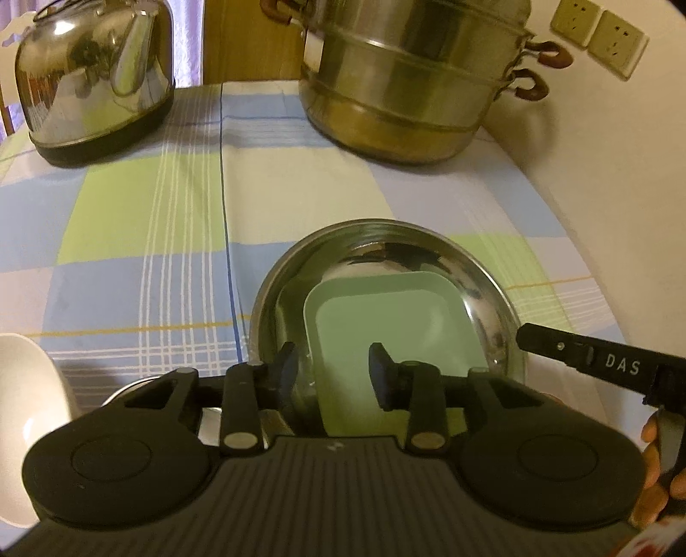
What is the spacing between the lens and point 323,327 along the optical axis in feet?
0.769

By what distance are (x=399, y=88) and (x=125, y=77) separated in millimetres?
288

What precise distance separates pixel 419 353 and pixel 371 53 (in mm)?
281

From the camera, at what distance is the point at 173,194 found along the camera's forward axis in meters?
0.289

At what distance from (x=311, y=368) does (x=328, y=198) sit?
0.180 m

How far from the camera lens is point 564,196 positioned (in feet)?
1.264

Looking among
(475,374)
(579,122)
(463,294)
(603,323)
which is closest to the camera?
(475,374)

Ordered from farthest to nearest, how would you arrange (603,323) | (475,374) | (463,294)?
1. (603,323)
2. (463,294)
3. (475,374)

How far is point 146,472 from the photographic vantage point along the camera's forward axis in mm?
42

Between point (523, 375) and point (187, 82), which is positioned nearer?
point (523, 375)

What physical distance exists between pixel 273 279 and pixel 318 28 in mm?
271

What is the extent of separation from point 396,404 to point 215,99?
1.558ft

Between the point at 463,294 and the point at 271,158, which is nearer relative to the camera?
the point at 463,294

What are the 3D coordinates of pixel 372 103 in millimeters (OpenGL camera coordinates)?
(40, 174, -303)

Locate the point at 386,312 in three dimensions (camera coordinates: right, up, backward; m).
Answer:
(0.041, -0.036, -0.250)

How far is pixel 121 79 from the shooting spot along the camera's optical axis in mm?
230

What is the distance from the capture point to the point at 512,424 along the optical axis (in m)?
0.058

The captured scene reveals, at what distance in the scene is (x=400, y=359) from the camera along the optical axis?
0.230 m

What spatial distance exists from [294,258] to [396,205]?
15.4 cm

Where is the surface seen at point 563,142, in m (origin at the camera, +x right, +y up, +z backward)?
(0.352, 0.193, -0.365)

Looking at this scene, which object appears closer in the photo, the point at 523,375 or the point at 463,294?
the point at 523,375

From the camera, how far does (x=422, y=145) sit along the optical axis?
33.6 centimetres

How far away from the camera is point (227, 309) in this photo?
0.779 ft
